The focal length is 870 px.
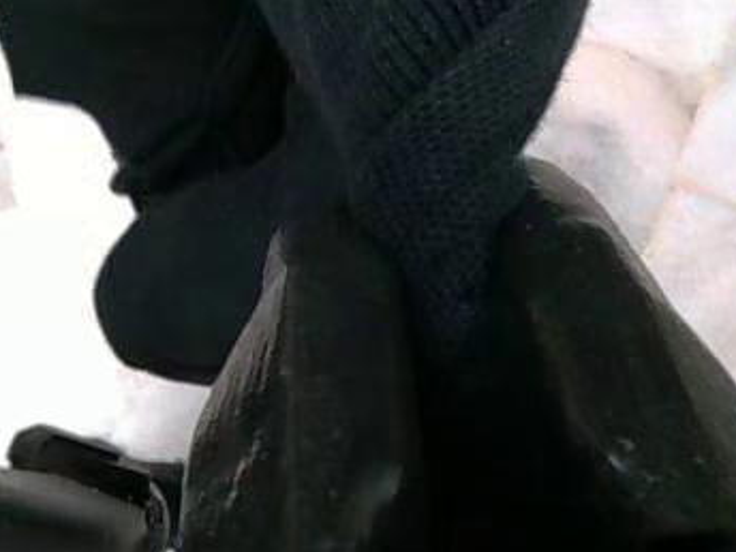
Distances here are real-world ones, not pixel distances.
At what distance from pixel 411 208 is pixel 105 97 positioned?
0.154m

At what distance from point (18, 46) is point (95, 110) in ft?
0.073

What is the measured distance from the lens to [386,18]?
64mm

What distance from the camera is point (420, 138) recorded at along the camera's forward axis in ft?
0.219

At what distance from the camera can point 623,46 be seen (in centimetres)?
89.8

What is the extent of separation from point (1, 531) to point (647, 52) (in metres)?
0.793

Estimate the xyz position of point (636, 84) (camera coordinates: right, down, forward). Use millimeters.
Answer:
(277, -198, 886)

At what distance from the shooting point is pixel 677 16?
90.5 cm

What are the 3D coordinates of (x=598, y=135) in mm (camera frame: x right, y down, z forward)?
(234, -143, 873)

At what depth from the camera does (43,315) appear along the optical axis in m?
0.816

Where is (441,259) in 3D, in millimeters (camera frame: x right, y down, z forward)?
(6, -1, 68)

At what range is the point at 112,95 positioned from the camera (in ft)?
0.659

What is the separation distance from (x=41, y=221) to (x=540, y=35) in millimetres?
849

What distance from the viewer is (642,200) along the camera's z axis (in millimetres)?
853

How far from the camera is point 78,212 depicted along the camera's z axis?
2.775ft

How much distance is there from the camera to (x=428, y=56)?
0.213 feet
